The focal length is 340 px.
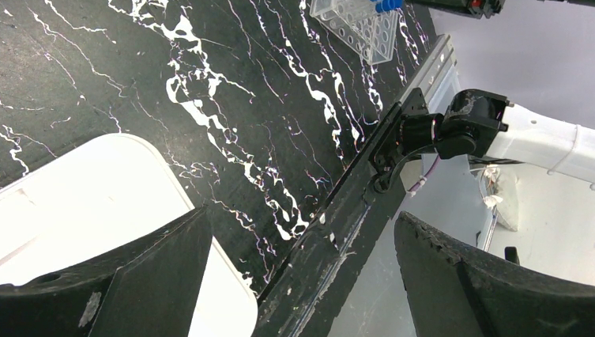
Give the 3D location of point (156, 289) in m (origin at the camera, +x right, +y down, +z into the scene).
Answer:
(-0.040, 0.034, 0.097)

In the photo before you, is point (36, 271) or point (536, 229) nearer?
point (36, 271)

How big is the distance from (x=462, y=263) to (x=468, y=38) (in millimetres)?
716

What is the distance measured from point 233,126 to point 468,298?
27.7 cm

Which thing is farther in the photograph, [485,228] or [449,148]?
[485,228]

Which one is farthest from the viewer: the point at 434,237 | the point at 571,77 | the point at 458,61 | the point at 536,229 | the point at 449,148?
the point at 536,229

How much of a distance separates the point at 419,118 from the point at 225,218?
0.343 meters

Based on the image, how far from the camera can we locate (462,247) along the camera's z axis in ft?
0.320

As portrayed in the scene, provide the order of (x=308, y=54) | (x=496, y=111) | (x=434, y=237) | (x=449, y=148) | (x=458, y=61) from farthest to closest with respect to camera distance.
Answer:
1. (x=458, y=61)
2. (x=449, y=148)
3. (x=496, y=111)
4. (x=308, y=54)
5. (x=434, y=237)

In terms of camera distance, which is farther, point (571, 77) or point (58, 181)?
point (571, 77)

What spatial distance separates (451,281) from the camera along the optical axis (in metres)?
0.090

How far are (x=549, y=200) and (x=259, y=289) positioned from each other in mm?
3083

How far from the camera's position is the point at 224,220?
320 millimetres

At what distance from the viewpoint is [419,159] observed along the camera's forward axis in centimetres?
59.8

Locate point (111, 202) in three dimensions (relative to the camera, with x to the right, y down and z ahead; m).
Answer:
(-0.133, 0.025, 0.246)

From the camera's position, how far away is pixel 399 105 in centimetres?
55.0

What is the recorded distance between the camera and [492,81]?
0.704 metres

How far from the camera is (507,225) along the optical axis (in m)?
2.680

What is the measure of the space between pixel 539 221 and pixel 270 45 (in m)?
2.989

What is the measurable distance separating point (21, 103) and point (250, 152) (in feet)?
0.588

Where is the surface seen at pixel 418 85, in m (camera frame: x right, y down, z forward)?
(0.217, -0.149, 0.607)

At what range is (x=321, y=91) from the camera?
1.374 ft

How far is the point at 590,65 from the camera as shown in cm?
58.5
